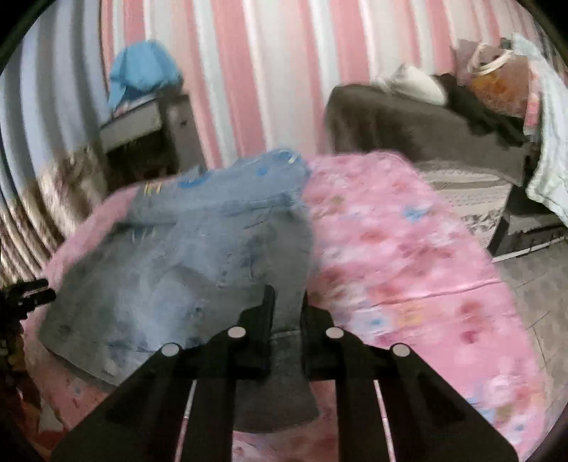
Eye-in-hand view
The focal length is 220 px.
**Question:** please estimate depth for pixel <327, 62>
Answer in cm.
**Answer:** About 72.9 centimeters.

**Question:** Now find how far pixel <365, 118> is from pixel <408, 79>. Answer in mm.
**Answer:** About 267 millimeters.

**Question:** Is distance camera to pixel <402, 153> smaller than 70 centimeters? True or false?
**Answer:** True.

